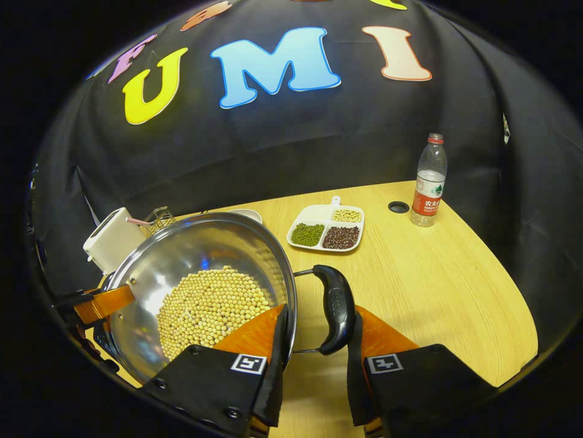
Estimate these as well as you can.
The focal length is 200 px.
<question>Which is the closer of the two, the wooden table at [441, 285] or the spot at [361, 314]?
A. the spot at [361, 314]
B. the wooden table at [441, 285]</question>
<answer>A</answer>
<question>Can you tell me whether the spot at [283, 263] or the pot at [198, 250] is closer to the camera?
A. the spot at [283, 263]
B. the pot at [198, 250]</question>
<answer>A</answer>
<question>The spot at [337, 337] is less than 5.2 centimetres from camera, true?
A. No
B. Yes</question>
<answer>A</answer>
